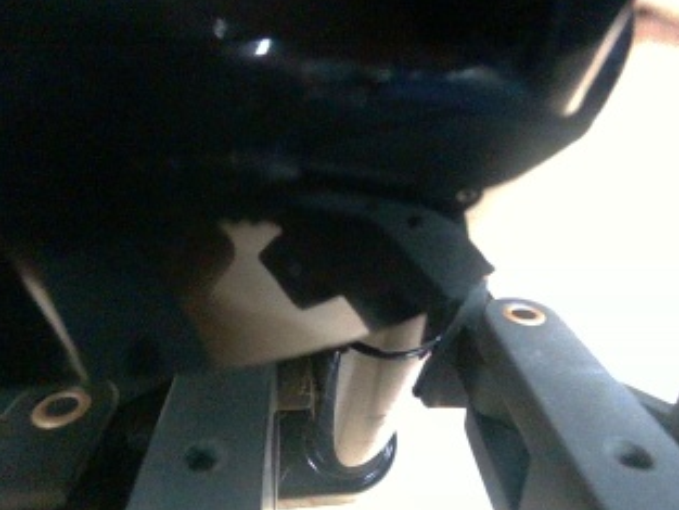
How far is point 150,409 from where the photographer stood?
0.064m

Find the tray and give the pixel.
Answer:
(352, 428)

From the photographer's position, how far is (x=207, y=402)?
0.200 ft

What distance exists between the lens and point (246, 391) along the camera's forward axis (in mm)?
64

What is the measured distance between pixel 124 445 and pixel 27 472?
0.039 feet

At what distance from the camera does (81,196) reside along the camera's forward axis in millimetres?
49

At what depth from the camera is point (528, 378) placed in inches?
2.56

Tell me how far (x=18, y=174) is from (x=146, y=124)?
0.046 feet

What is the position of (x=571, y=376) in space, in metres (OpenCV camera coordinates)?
(0.032, 0.017, 0.065)

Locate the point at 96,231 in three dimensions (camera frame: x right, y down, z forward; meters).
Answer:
(-0.027, -0.003, 0.050)

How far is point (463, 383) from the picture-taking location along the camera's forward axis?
0.088 m

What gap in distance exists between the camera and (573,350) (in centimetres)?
7.1

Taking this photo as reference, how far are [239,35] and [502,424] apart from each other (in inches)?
2.64

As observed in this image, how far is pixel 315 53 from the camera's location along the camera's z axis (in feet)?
0.158

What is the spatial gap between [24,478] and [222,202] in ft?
0.123
